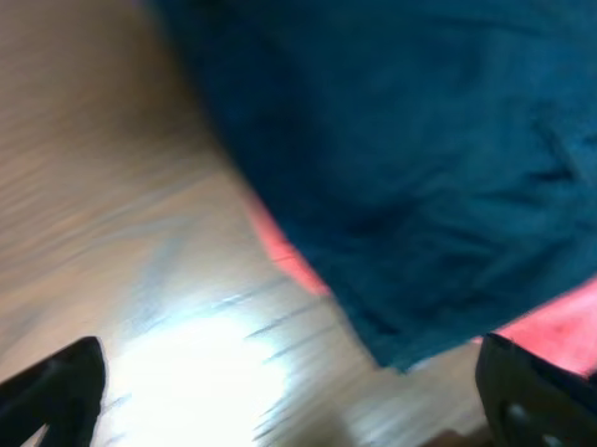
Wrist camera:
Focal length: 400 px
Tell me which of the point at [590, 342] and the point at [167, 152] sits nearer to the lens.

Closer: the point at [167, 152]

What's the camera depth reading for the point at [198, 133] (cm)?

The point at [198, 133] sits about 20.6 cm away.

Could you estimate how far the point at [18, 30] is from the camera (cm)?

18.6 cm or so.

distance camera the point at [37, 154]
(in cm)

Maybe 19.2 cm.

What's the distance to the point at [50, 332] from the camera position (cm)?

19.9 cm.

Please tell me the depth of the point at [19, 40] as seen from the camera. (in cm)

The depth is 18.6 cm.

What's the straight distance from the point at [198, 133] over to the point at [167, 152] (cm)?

Somewhere around 1.8 cm.

